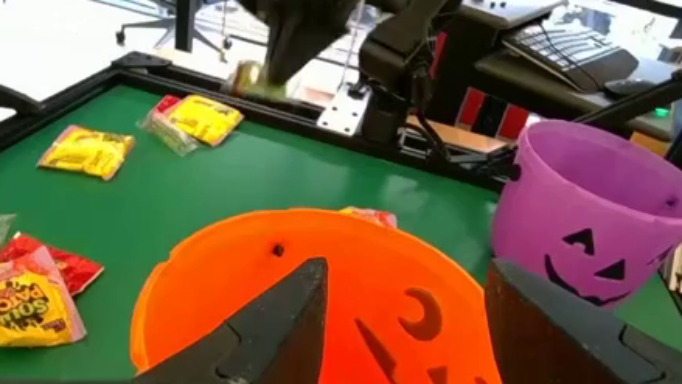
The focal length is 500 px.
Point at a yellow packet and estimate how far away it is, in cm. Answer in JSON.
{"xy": [87, 151], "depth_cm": 51.3}
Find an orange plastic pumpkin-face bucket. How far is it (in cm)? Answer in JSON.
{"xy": [406, 317], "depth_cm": 30.8}
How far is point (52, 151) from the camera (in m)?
0.507
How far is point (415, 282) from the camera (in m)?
0.299
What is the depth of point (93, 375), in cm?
32.7
